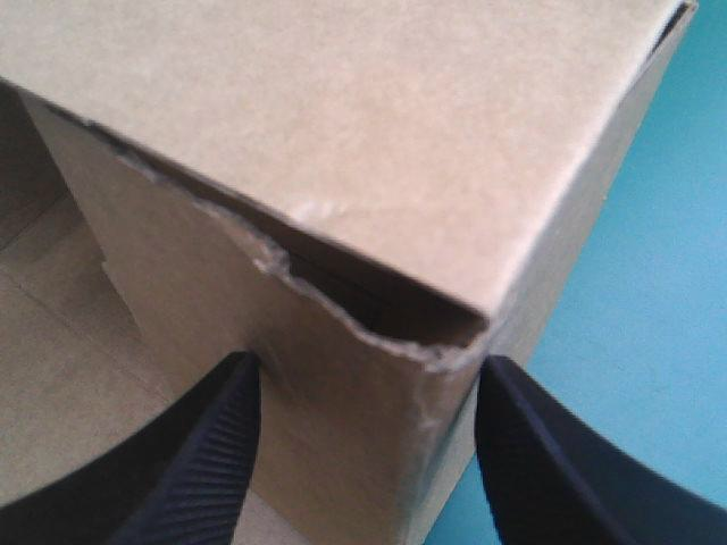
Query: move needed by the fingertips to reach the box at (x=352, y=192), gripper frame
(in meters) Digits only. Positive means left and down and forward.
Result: [0.003, -0.050, -0.018]
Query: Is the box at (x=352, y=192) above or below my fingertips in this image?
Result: above
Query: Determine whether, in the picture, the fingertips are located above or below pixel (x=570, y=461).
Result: above
